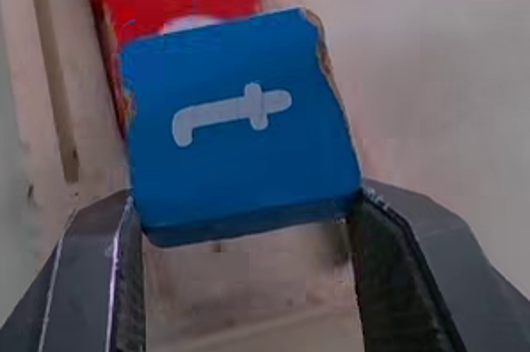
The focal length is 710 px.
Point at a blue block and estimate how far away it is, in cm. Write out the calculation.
Position in the image: (240, 148)
Edge pixels: (128, 148), (340, 108)
Span in the image = √((340 − 128)² + (148 − 108)²) = 216 px
Physical span ≈ 3.0 cm
Distance = focal length × physical span ÷ span in the image = 710 × 3.0 ÷ 216 = 9.9 cm
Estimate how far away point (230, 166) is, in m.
0.095
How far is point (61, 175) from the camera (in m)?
0.131
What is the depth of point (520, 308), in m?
0.065
